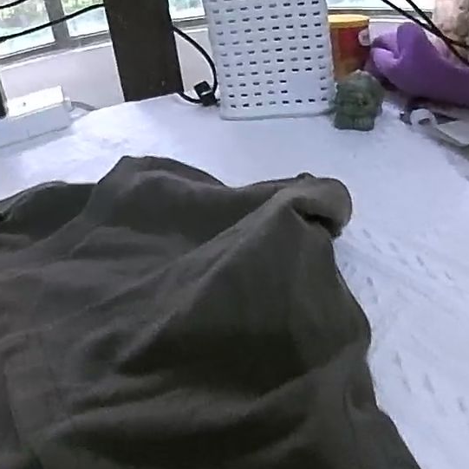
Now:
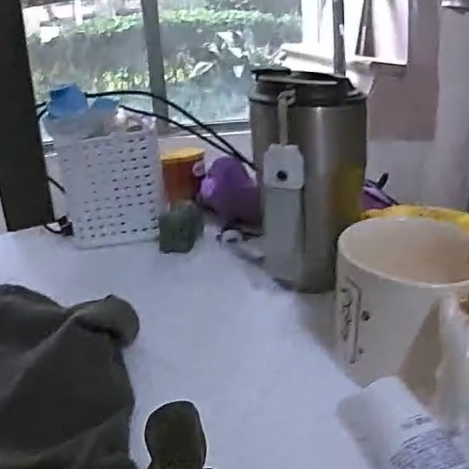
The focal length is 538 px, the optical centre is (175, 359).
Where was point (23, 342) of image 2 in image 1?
[188, 232]
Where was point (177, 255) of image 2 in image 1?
[358, 133]
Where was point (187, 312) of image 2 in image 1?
[395, 204]
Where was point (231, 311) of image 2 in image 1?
[450, 208]
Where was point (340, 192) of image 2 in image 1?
out of view
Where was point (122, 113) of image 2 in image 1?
out of view
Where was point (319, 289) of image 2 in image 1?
out of view
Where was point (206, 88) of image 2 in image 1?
out of view
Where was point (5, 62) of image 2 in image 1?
out of view
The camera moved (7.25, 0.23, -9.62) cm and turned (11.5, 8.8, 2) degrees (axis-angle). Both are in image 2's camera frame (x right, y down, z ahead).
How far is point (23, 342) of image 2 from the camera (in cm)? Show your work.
In image 1: (188, 232)
Lens distortion: small
Corrected for the turn = (188, 232) rotated by (-11.5, -8.8, -2) degrees = (103, 343)
Parallax in x = 103 - 23 = 80 px
Pixels from centre = 103 - 175 = -72 px
Depth = (focal length * move right - pixels from centre * move ahead) / parallax = (538 * 7.25 - (-72) * (-9.62)) / 80 = (3900.5 - 692.64) / 80 = 3207.86 / 80 = 40.1 cm
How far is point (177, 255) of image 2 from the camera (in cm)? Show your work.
In image 1: (358, 133)
Lens distortion: too large to triangulate
Depth by eye: about 50.3 cm
